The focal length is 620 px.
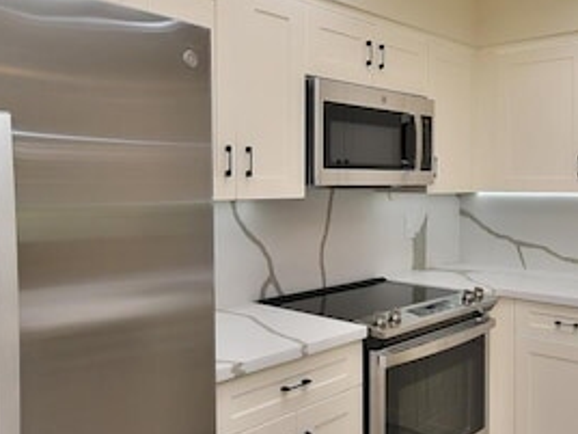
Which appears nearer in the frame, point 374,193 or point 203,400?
point 203,400

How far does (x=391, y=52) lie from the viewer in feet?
9.00

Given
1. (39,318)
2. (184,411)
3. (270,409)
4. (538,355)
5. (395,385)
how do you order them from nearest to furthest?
(39,318) → (184,411) → (270,409) → (395,385) → (538,355)

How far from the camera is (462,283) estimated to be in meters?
2.94

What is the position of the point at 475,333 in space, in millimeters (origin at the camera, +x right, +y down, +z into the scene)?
(806, 498, 2603)

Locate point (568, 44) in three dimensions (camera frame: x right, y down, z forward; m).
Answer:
(1.38, -0.85, 2.84)

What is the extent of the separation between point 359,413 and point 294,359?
0.41 metres

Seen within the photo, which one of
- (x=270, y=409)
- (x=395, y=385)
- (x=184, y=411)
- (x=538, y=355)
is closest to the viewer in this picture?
(x=184, y=411)

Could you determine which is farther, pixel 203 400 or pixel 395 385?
pixel 395 385

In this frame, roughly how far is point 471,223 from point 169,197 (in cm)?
247

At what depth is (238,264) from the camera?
2573 millimetres

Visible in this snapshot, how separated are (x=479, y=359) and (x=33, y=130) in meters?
2.11

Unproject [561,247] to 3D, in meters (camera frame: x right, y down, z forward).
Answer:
(1.46, 0.17, 3.14)

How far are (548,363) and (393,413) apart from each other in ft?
2.84

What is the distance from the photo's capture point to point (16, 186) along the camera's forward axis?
4.04ft

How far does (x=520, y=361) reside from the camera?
275 centimetres

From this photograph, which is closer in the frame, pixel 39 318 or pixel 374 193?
pixel 39 318

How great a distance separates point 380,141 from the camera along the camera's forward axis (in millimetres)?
2637

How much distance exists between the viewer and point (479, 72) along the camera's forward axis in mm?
3227

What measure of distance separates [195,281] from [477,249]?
2384 millimetres

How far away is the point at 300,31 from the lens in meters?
2.37

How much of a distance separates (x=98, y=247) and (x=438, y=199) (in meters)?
2.47

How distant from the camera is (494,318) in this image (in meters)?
2.79
